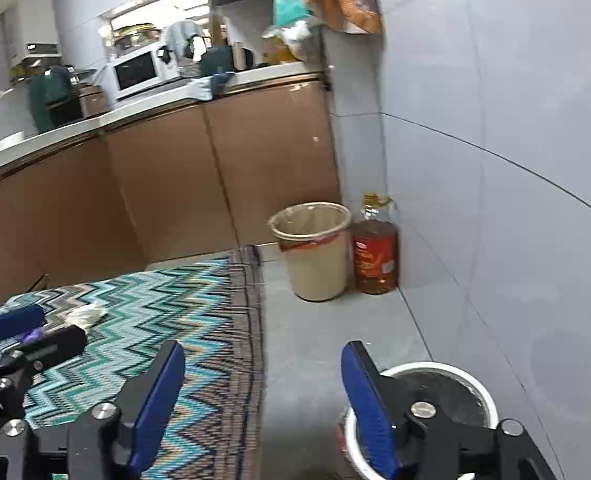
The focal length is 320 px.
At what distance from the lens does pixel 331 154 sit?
4.021 ft

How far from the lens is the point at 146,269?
1360 mm

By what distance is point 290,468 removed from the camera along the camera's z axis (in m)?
0.575

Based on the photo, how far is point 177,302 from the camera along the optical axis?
0.434 m

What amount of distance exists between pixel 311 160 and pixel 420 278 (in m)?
0.618

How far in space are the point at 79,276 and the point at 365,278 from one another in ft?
3.192

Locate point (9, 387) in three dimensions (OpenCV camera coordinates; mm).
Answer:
(-117, 59, 83)

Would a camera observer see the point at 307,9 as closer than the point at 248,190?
Yes

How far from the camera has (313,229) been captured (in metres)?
1.218

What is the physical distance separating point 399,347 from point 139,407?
3.043ft

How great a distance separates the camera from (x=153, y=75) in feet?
4.820

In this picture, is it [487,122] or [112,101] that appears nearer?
[487,122]

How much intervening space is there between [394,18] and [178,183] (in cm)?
99.4

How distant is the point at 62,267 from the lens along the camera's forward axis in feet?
2.644

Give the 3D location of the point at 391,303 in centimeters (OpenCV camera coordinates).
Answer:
(33.2, 21.2, 106.6)

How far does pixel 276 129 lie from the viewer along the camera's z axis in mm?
1169

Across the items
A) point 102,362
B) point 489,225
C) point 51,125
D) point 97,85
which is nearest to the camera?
point 102,362

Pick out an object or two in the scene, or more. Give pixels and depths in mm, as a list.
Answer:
- oil bottle (377,249): 1043 mm
- beige lined bin (313,249): 1009 mm
- rug (198,390): 289 mm
- tiled wall (532,215): 357 mm
